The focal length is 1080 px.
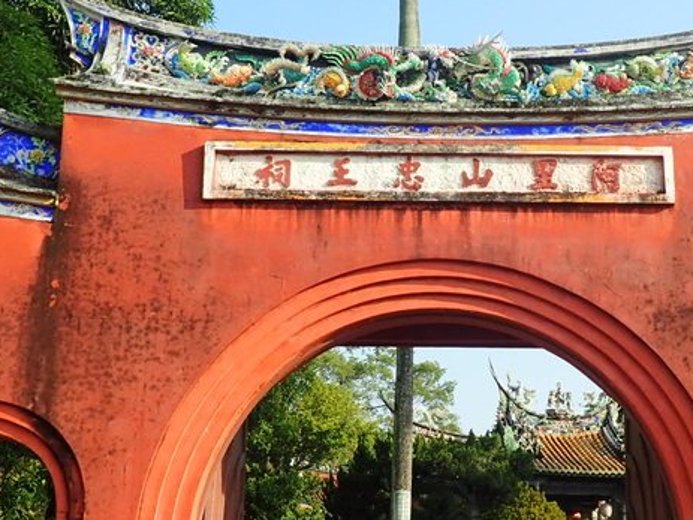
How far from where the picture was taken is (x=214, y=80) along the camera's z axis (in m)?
8.23

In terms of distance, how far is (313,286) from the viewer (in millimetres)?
7694

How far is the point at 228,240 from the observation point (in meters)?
7.77

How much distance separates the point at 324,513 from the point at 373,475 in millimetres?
2290

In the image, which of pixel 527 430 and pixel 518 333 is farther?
pixel 527 430

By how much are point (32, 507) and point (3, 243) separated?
14.2 meters

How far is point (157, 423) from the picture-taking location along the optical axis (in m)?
7.37

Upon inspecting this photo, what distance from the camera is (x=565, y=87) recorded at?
8.03 meters

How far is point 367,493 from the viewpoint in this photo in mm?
28048

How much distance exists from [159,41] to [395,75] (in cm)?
178

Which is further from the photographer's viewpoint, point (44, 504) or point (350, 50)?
point (44, 504)

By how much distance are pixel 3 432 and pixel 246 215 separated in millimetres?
2188

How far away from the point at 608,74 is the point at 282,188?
259 centimetres

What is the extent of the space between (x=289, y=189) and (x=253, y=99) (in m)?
0.73

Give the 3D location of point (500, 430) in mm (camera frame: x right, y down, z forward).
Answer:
(4690, 5194, 32264)

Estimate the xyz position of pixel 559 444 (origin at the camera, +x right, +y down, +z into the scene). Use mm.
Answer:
(6635, 5755, 32925)

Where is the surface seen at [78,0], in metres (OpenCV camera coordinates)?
(-1.94, -1.89, 8.26)

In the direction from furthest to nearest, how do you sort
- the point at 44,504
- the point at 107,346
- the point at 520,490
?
the point at 520,490, the point at 44,504, the point at 107,346

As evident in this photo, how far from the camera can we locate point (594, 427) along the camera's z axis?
3412 cm

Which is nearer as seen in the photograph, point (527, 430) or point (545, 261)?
point (545, 261)

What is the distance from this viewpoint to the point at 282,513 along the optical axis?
2353cm

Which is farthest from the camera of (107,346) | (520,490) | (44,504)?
(520,490)

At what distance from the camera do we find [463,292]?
25.2ft
